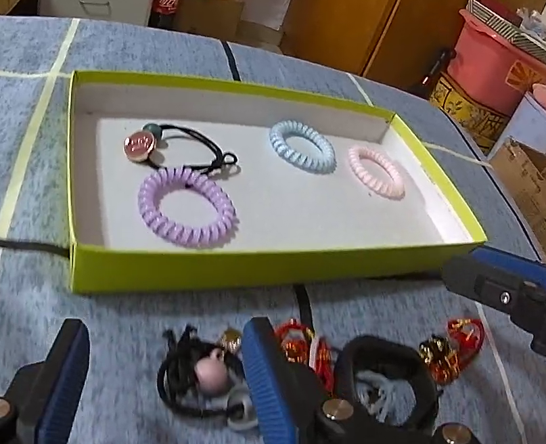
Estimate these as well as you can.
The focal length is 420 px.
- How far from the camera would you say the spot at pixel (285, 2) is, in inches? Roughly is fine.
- 68 in.
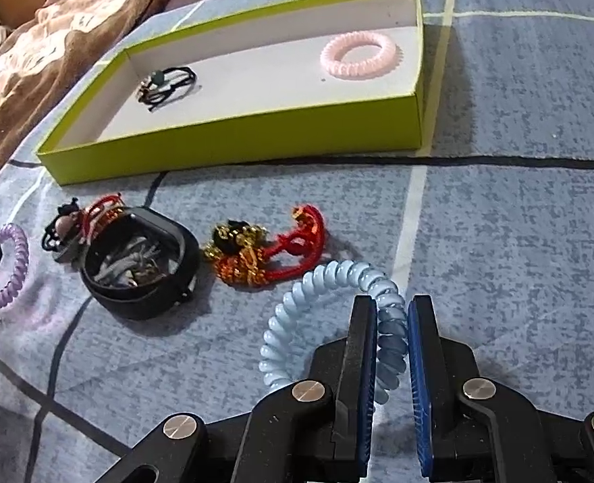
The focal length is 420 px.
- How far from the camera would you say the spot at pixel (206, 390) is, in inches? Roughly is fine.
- 6 in.
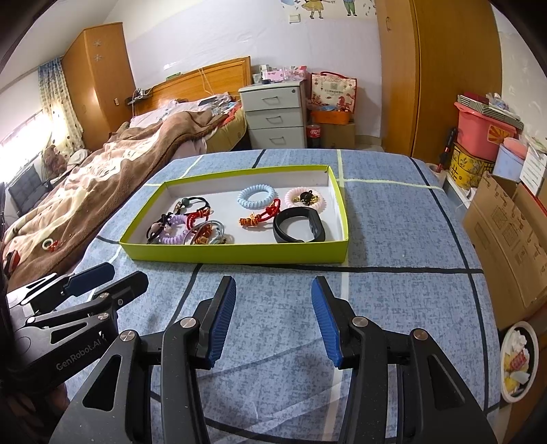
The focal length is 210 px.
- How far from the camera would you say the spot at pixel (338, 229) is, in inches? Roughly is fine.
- 9 in.
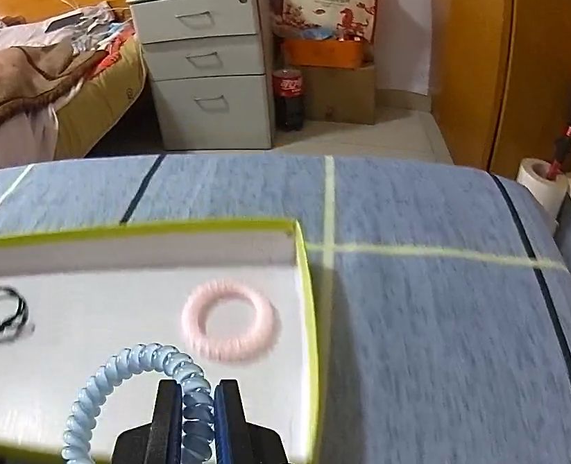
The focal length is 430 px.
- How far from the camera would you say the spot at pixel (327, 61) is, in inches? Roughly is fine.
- 57 in.
